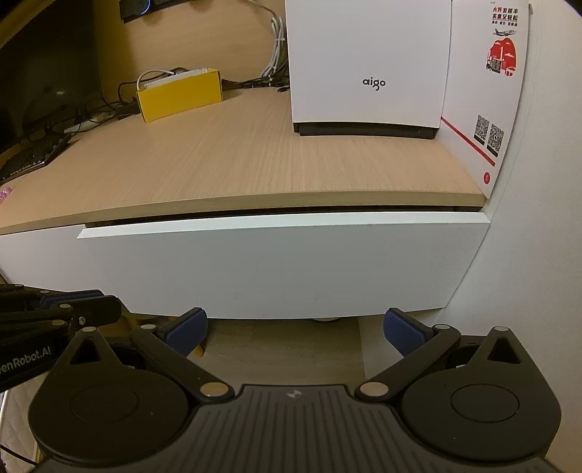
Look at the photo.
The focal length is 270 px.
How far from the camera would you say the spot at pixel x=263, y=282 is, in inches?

11.2 inches

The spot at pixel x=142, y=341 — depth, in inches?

2.8 inches

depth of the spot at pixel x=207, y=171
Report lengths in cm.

27.8 centimetres

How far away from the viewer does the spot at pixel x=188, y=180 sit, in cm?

26.8 centimetres

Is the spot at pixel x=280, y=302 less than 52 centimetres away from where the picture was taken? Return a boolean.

true

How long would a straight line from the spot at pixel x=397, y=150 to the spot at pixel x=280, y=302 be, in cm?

23.0 centimetres

